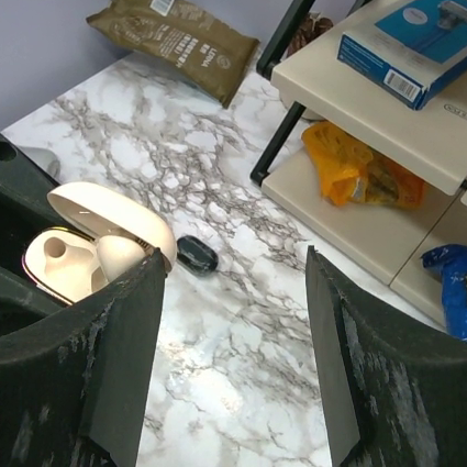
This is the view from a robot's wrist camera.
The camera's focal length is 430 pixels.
To bring the tool in line with the pale beige charging case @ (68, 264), nudge it left.
The earbud @ (120, 253) lies to the gripper's left.
